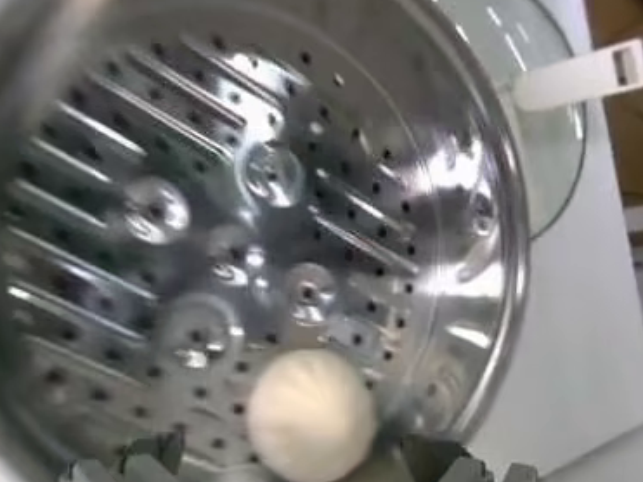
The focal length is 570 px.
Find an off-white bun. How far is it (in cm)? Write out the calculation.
Position in the image: (309, 413)
Endpoints: (279, 357), (340, 478)
Size in the image = sqrt((340 - 279)^2 + (478 - 357)^2) = 136 px
True size ≈ 7.7 cm
Depth = focal length * true size / size in the image = 570 * 7.7 / 136 = 32.3 cm
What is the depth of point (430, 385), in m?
0.346
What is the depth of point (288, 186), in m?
0.339
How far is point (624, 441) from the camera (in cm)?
67.5
